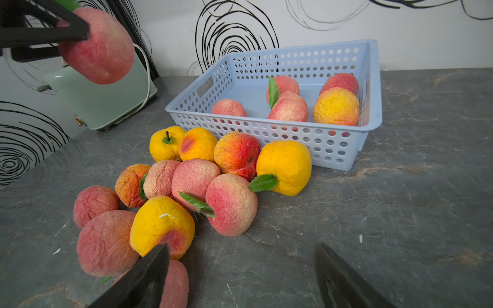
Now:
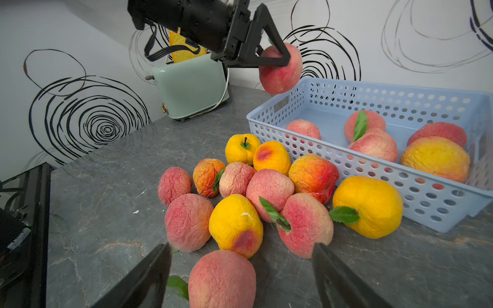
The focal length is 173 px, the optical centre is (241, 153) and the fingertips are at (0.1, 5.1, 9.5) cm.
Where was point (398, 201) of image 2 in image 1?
[305, 155]
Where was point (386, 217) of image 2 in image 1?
[295, 174]
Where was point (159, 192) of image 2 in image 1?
[75, 221]
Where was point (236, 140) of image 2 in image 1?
[157, 137]
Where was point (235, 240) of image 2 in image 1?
[157, 246]
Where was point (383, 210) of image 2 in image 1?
[291, 168]
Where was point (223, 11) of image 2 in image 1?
out of view
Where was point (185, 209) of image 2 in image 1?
[95, 232]
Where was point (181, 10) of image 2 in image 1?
out of view
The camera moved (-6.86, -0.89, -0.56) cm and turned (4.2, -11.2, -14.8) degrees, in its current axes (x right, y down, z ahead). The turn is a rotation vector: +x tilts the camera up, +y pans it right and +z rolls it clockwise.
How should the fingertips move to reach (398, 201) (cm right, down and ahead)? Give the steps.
Match in image 1: (305, 155)
Lens distortion: small
Corrected for the turn = (305, 155) rotated by (-4.2, 11.2, 14.8) degrees = (343, 191)
Parallax in x = 343 - 398 = -55 px
Pixels from centre = 343 - 241 = 102 px
Depth = (focal length × move right - pixels from centre × move ahead) / parallax = (173 × (-6.86) - 102 × (-0.56)) / (-55) = (-1186.78 - (-57.12)) / (-55) = -1129.66 / (-55) = 20.5 cm
Right of the camera ≈ 18.8 cm
Down from the camera ≈ 5.4 cm
Offset = (right, down, depth) - fingertips = (18.8, 5.4, 20.5) - (0.1, 5.1, 9.5) = (18.7, 0.3, 11.0) cm
Would the fingertips close on that exact spot? no
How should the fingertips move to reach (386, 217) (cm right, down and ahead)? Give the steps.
Match in image 1: (295, 174)
Lens distortion: small
Corrected for the turn = (295, 174) rotated by (-4.2, 11.2, 14.8) degrees = (326, 208)
Parallax in x = 326 - 386 = -60 px
Pixels from centre = 326 - 241 = 85 px
Depth = (focal length × move right - pixels from centre × move ahead) / parallax = (173 × (-6.86) - 85 × (-0.56)) / (-60) = (-1186.78 - (-47.6)) / (-60) = -1139.18 / (-60) = 19.0 cm
Right of the camera ≈ 16.1 cm
Down from the camera ≈ 6.7 cm
Offset = (right, down, depth) - fingertips = (16.1, 6.7, 19.0) - (0.1, 5.1, 9.5) = (16.0, 1.6, 9.5) cm
Would the fingertips close on that exact spot? no
